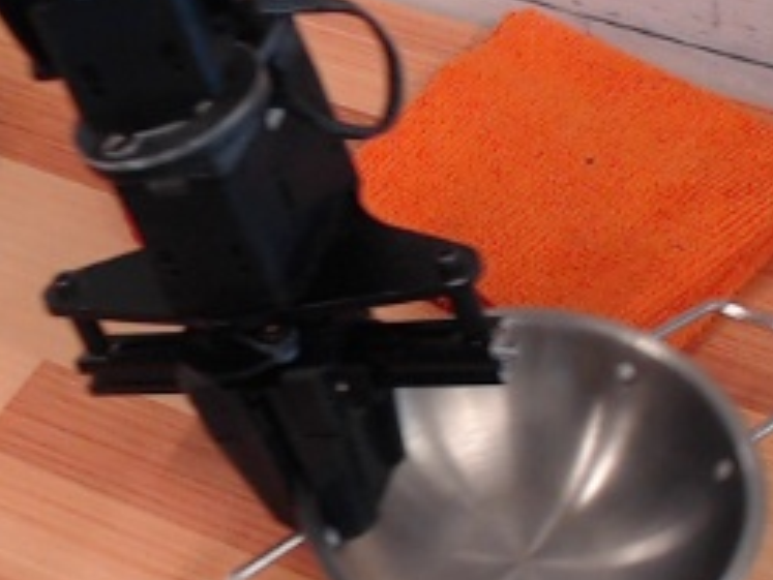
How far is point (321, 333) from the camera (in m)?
0.39
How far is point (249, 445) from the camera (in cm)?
40.8
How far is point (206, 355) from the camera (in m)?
0.40
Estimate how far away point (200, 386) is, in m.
0.40
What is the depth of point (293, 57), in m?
0.39
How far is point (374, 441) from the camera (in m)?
0.42
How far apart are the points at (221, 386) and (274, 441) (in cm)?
2.4
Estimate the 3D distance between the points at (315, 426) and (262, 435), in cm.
1.9
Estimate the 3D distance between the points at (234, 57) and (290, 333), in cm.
6.5
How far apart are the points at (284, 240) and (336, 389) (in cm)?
3.3
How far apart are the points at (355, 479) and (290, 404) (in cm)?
2.4
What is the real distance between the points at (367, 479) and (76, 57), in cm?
11.4
